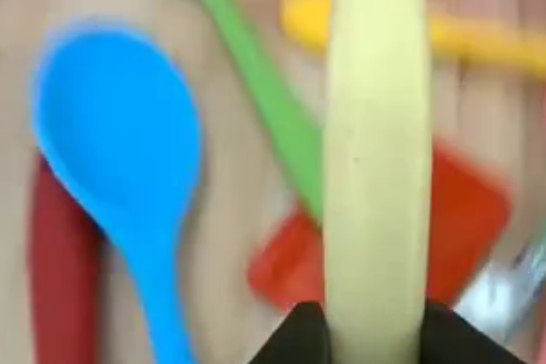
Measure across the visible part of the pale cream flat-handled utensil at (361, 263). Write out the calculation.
Actual size ≈ 1.6 cm
Edge pixels: (325, 263), (427, 263)
Size in the image = 427 − 325 = 102 px
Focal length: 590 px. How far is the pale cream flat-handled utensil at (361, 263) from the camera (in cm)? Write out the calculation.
Depth = focal length × actual size ÷ size in the image = 590 × 1.6 ÷ 102 = 9.3 cm
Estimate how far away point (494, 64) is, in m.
0.241
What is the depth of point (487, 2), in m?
0.259
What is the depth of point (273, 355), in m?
0.081
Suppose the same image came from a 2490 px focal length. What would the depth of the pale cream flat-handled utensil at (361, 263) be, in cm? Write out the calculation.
Depth = focal length × actual size ÷ size in the image = 2490 × 1.6 ÷ 102 = 39.1 cm
